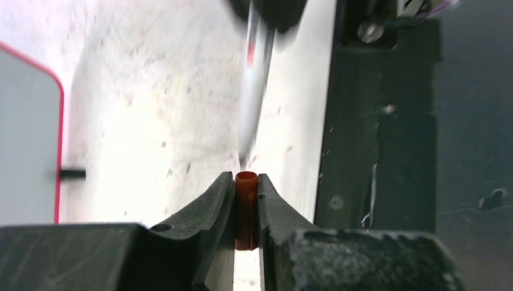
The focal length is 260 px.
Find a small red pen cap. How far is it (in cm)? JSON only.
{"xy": [246, 209], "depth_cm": 12.3}
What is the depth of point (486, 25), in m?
0.332
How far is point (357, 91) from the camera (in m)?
0.326
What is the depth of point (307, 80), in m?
0.334
